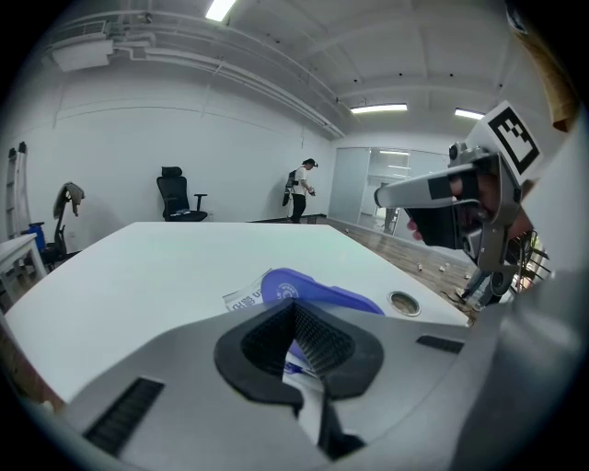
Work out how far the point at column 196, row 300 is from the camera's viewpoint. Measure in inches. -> 6.5 in
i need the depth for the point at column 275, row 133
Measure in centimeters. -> 257.0 cm
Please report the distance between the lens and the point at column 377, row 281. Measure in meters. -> 0.256 m
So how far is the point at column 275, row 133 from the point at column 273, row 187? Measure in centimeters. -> 117.3 cm
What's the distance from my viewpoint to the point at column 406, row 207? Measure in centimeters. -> 12.4 cm
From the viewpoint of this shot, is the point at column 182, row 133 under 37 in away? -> no
